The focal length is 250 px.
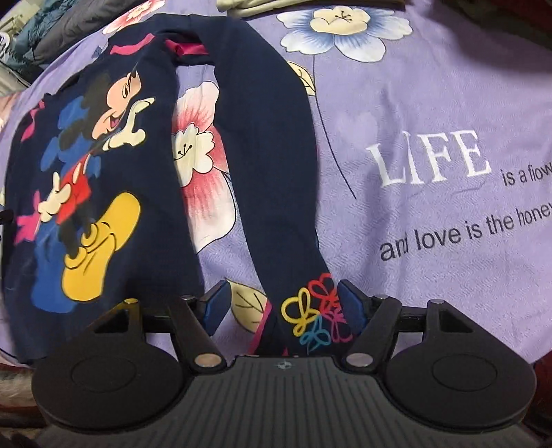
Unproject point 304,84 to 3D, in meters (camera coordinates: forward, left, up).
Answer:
(0.185, -0.018, 0.112)

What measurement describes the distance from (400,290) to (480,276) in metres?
0.056

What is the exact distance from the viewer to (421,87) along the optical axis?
0.519 feet

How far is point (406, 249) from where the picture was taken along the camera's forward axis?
13.6cm

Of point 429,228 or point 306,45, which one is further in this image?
point 306,45

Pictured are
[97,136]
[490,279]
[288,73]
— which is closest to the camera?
[490,279]

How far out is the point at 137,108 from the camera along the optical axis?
217 mm

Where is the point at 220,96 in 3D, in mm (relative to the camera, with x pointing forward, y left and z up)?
(200, 54, 110)

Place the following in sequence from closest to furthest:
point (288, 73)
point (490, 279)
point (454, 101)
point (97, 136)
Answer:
point (490, 279)
point (454, 101)
point (288, 73)
point (97, 136)

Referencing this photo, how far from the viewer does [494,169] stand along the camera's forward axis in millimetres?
130

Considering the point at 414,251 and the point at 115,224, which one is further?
the point at 115,224

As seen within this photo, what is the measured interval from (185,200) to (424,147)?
0.177 meters

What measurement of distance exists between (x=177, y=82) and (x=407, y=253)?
0.871ft

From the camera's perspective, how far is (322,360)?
57 mm

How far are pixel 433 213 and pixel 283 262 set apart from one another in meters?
0.097

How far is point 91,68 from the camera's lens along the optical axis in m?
0.286

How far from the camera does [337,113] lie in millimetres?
171

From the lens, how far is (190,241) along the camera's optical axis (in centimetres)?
17.7

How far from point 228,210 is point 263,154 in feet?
0.151

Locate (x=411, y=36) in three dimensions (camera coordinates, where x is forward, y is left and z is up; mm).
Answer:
(176, -125, 183)

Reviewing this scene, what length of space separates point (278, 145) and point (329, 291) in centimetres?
10.0

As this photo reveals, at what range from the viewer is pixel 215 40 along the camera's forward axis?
0.208 m
